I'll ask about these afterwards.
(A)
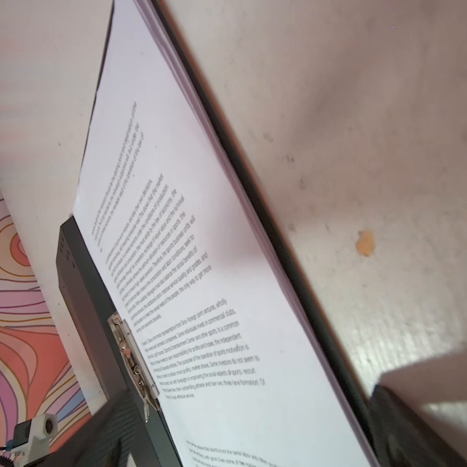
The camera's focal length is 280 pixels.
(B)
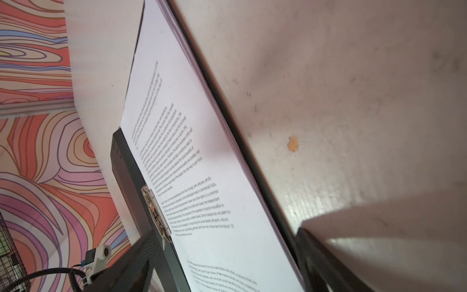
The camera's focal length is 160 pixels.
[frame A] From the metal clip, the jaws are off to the right as seen in the photo.
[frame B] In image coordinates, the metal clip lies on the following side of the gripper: left.
